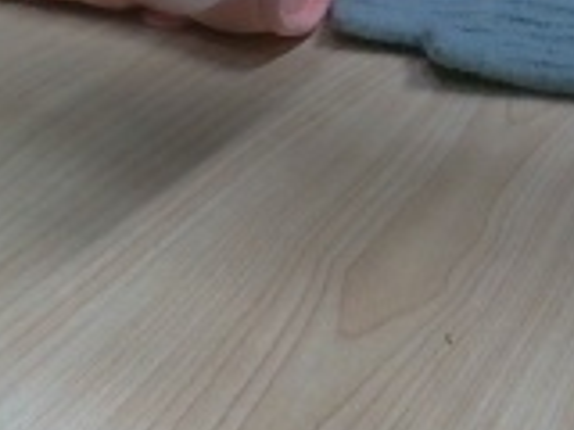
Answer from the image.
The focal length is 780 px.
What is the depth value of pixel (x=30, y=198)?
21.1 centimeters
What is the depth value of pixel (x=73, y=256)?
19.4 centimeters
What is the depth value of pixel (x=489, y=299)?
20.6 centimeters
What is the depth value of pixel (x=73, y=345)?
17.0 centimeters
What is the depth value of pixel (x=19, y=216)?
20.4 centimeters
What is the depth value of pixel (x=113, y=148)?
23.9 centimeters
